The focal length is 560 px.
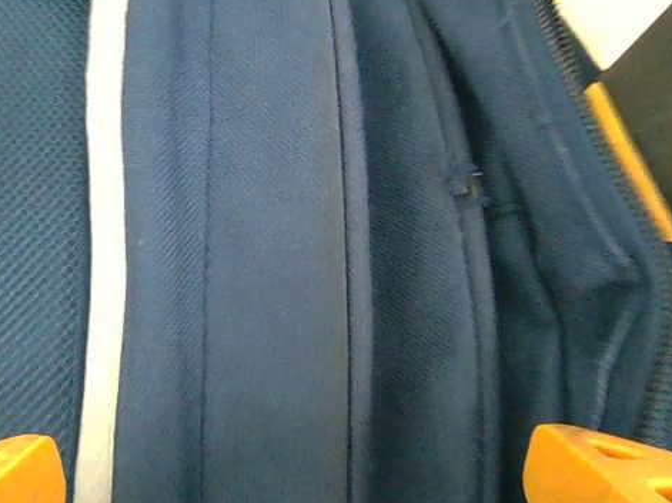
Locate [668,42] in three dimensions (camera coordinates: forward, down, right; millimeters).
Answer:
(99, -35, 56)

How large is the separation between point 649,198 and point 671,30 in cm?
3.1

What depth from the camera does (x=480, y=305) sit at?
4.83 inches

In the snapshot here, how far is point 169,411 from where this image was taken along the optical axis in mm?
103

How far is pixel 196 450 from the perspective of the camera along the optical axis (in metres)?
0.106

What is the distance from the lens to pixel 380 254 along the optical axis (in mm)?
128

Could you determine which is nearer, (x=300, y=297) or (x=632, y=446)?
(x=632, y=446)

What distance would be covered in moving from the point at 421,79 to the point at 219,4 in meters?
0.051

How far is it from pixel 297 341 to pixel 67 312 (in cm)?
4.6

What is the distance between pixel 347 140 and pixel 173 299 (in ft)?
0.166

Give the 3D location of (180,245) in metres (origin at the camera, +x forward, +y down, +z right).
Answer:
(0.111, -0.001, -0.032)

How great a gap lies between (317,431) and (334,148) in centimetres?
5.9

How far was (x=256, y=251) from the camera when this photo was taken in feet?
0.376

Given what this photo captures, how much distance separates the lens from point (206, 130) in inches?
4.67

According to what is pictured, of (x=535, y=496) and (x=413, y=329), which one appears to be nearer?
(x=535, y=496)

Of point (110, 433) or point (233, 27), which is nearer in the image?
point (110, 433)

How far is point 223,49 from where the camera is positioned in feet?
0.408

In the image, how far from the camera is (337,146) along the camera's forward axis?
0.399 feet

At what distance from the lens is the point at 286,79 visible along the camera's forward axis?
12.4cm

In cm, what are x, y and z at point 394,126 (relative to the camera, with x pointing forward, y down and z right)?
(13.4, -3.0, 1.4)
